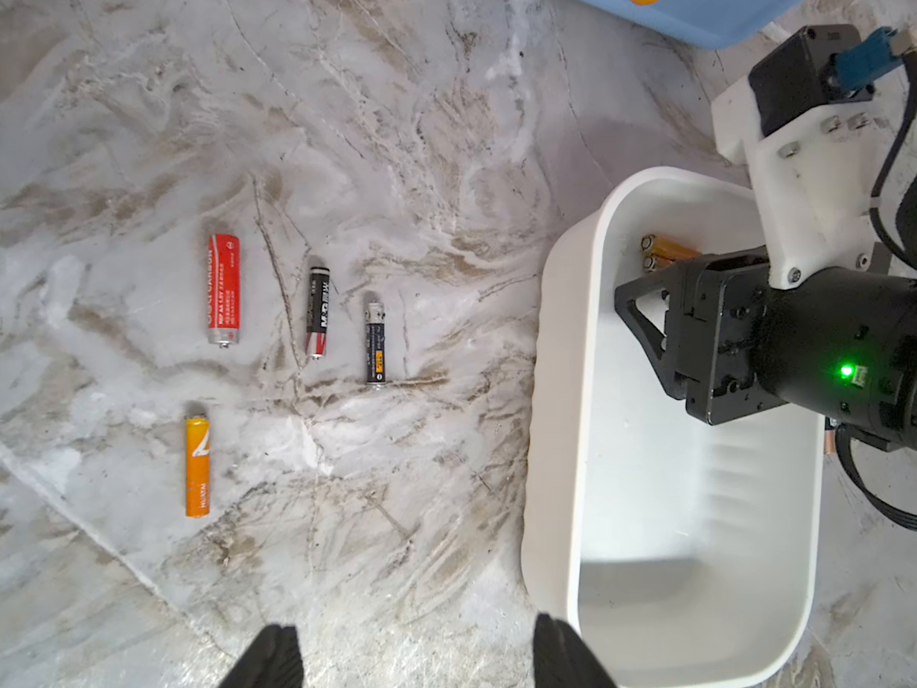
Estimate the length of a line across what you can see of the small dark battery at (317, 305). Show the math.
Actual span ≈ 4.3 cm
Opposite edges: (315, 358), (320, 267)
Apparent span = √((320 − 315)² + (358 − 267)²) = 91 px
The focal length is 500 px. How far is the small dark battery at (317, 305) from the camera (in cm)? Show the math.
Depth = focal length × actual span ÷ apparent span = 500 × 4.3 ÷ 91 = 23.6 cm
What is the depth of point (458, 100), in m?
0.285
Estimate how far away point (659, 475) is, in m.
0.325
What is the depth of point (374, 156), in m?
0.269
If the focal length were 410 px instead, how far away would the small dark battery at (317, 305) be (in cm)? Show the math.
Depth = focal length × actual span ÷ apparent span = 410 × 4.3 ÷ 91 = 19.4 cm
